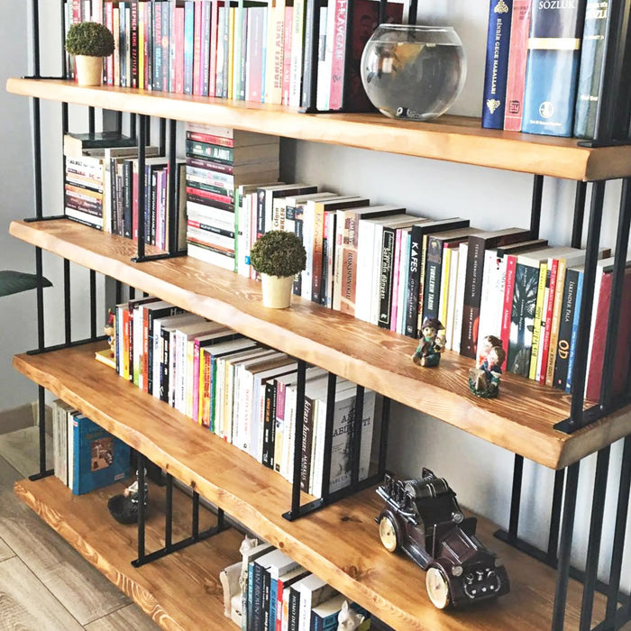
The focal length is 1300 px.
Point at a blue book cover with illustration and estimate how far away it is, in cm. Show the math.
Pixel: (96, 456)
Endpoints: (86, 416), (104, 486)
Size in pixels = √((104 − 86)² + (486 − 416)²) = 72 px
True size ≈ 18.5 cm
Distance = focal length × true size ÷ size in pixels = 1300 × 18.5 ÷ 72 = 334.0 cm
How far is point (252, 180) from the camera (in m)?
2.82
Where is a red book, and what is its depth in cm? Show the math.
Pixel: (287, 54)
Endpoints: (285, 105), (288, 6)
Size in pixels = √((288 − 285)² + (105 − 6)²) = 99 px
True size ≈ 19.2 cm
Distance = focal length × true size ÷ size in pixels = 1300 × 19.2 ÷ 99 = 252.1 cm
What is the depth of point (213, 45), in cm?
273.2
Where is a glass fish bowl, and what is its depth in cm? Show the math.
Pixel: (413, 70)
Endpoints: (361, 74), (466, 66)
Size in pixels = √((466 − 361)² + (74 − 66)²) = 105 px
True size ≈ 18.0 cm
Distance = focal length × true size ÷ size in pixels = 1300 × 18.0 ÷ 105 = 222.9 cm
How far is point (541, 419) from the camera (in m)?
2.07
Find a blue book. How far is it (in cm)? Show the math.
Pixel: (574, 332)
Endpoints: (567, 393), (581, 272)
Size in pixels = √((581 − 567)² + (393 − 272)²) = 122 px
True size ≈ 20.0 cm
Distance = focal length × true size ÷ size in pixels = 1300 × 20.0 ÷ 122 = 213.1 cm
